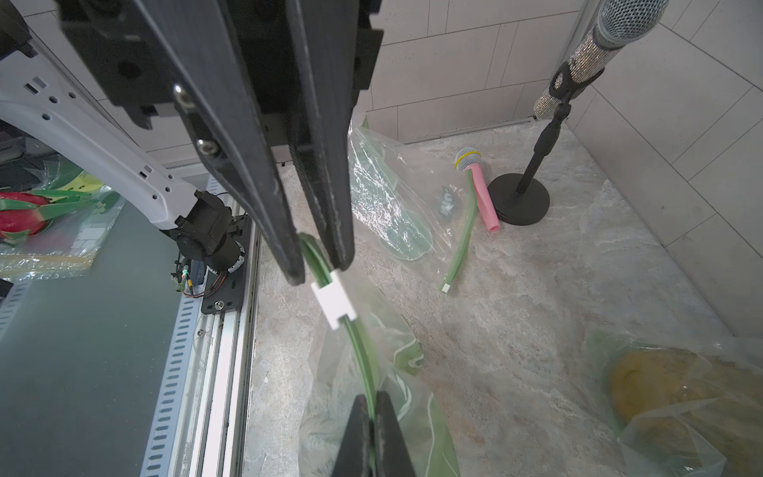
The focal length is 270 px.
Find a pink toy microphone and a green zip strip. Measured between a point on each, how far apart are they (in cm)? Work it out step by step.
Pink toy microphone: at (467, 158), depth ≈ 54.4 cm
Green zip strip: at (473, 192), depth ≈ 51.5 cm
Gap across the image ≈ 7.3 cm
Depth gap = 54.4 − 51.5 = 2.9 cm
Total distance = √(gap across the image² + depth gap²) = √(7.3² + 2.9²) = 7.9 cm
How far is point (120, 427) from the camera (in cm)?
40.8
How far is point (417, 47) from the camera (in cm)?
56.5
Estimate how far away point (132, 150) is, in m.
0.332
